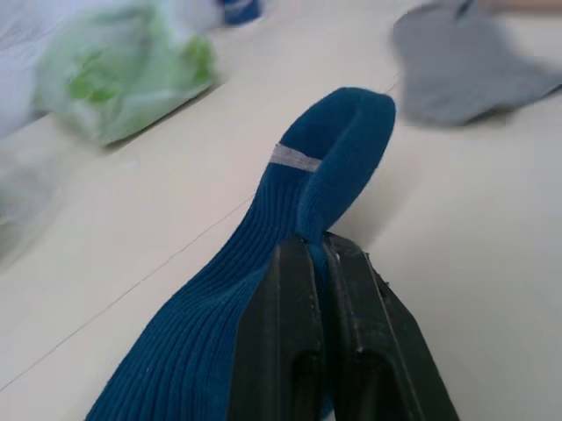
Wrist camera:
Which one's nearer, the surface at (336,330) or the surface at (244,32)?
surface at (336,330)
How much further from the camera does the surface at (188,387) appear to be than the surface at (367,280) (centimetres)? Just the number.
2.2
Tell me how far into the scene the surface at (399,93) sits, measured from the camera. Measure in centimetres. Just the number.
24.8
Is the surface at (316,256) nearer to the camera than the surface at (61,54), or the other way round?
surface at (316,256)
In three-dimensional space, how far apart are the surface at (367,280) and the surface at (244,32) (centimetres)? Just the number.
50.9
